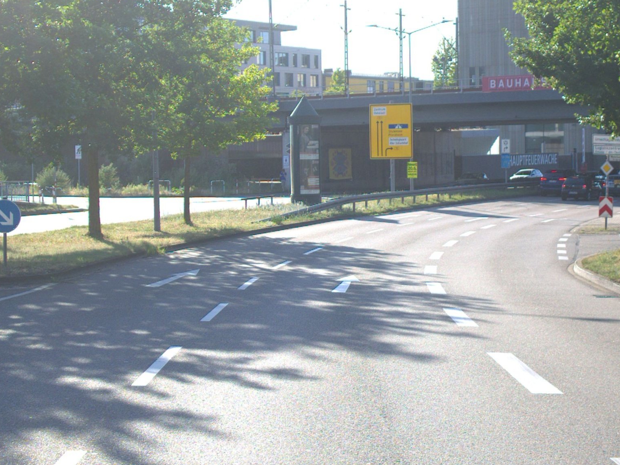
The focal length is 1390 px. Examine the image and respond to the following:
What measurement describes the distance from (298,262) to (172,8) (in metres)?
10.3

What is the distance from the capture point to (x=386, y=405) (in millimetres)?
10715

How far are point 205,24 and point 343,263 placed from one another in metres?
10.8

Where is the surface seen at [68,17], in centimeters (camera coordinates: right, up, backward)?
(-421, 372, -2419)

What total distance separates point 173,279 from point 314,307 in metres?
5.62

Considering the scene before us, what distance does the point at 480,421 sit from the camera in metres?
9.92

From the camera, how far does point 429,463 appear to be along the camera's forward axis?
27.3 ft

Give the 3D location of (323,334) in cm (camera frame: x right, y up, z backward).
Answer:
(15, -118, -1611)

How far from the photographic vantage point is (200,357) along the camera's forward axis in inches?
537

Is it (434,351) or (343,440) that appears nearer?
(343,440)

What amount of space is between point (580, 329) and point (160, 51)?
21.2 meters

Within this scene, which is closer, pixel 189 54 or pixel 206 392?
pixel 206 392

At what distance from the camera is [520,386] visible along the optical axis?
11.8 meters

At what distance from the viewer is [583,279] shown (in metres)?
27.7

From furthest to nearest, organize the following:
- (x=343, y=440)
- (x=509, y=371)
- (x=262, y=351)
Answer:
1. (x=262, y=351)
2. (x=509, y=371)
3. (x=343, y=440)

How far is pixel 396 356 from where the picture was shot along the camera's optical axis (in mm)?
14055

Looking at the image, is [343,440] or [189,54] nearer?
[343,440]

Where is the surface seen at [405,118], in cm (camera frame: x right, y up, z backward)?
(526, 620, -7625)

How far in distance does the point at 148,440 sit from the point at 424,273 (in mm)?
20277

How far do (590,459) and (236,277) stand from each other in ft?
57.5

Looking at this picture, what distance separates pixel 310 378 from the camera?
1225cm

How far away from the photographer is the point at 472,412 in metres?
10.5

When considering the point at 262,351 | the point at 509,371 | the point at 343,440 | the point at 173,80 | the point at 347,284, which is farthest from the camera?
the point at 173,80
